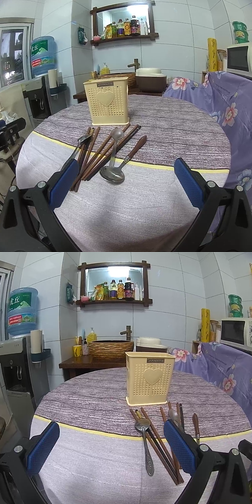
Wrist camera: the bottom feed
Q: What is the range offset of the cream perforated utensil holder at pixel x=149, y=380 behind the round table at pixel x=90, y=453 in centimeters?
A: Roughly 15.2 cm.
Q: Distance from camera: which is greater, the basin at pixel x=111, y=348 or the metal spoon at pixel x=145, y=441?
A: The basin.
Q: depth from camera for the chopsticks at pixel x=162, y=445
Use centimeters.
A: Roughly 24.0 cm.
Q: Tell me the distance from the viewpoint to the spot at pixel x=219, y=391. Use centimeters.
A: Roughly 49.3 cm.
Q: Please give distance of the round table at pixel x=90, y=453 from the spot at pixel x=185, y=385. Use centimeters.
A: Roughly 49.4 cm.
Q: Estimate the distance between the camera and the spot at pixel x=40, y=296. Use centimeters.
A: Roughly 75.4 cm.
